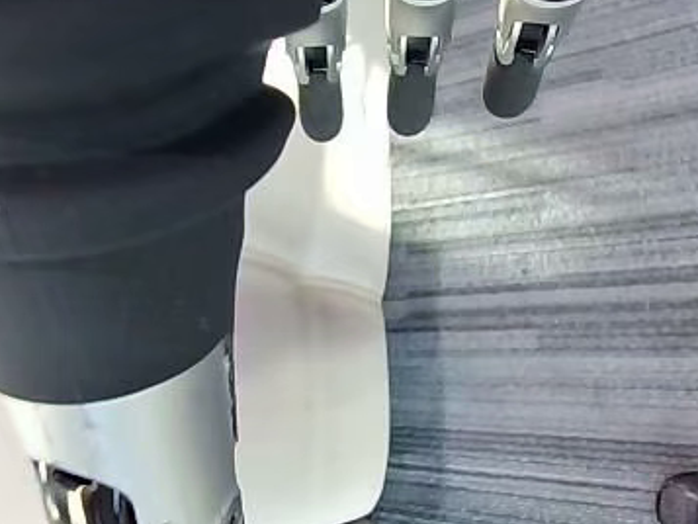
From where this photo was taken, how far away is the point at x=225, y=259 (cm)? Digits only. 7.5
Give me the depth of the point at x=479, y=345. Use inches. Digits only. 25.5
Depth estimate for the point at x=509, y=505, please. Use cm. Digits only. 61.5
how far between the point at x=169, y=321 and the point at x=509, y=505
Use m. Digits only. 0.622
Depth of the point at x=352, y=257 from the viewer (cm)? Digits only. 63.0
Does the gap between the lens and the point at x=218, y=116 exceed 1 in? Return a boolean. True
